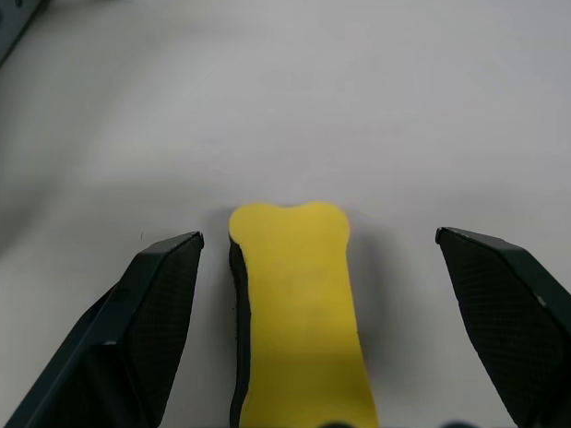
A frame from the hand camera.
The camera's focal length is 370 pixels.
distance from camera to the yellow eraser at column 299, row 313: 9.5 centimetres
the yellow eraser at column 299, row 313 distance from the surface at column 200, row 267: 3.8 centimetres
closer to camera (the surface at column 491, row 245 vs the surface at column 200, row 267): the surface at column 491, row 245
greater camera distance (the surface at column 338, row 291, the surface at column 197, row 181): the surface at column 197, row 181
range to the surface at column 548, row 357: 6.3 centimetres
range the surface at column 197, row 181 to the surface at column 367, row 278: 6.6 centimetres
